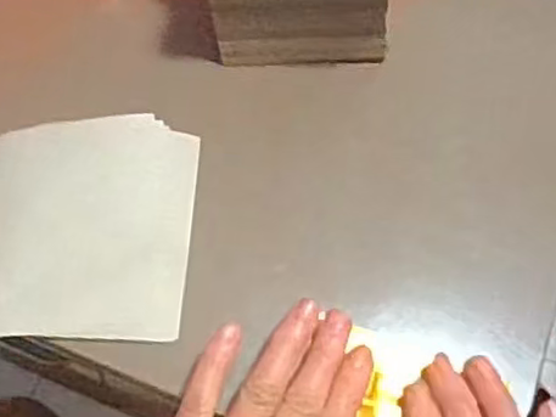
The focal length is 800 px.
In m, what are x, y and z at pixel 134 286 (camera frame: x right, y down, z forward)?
(-0.069, 0.037, 0.377)

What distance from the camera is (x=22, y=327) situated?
36.7cm

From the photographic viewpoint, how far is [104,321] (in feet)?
1.21

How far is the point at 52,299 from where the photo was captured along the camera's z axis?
0.37 m

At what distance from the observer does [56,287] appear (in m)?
0.37

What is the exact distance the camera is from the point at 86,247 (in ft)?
1.26

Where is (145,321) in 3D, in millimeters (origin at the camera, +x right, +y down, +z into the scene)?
(-62, 53, 370)

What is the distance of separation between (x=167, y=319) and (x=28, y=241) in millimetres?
79

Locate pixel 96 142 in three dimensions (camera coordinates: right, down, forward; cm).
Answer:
(-9.4, -3.4, 40.4)

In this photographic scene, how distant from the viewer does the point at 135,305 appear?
0.37 metres

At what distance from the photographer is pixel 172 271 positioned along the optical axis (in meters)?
0.38

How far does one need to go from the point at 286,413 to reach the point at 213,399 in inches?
1.23

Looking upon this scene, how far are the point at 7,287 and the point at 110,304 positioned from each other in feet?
0.16

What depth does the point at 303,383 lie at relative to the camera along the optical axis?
345 millimetres

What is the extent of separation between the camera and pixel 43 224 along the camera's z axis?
38.5 centimetres

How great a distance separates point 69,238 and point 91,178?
0.03 meters
